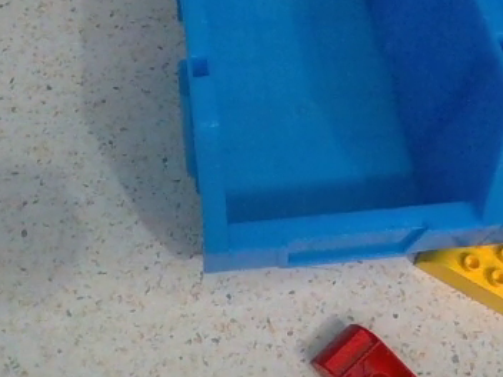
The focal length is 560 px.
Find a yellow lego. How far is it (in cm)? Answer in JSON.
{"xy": [493, 276], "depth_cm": 30.5}
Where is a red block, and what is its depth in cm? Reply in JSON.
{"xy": [363, 370], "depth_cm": 28.9}
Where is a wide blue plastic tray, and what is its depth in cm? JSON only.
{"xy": [395, 34], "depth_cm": 36.2}
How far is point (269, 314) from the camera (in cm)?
31.4
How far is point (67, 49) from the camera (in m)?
0.385
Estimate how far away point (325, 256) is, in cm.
29.8
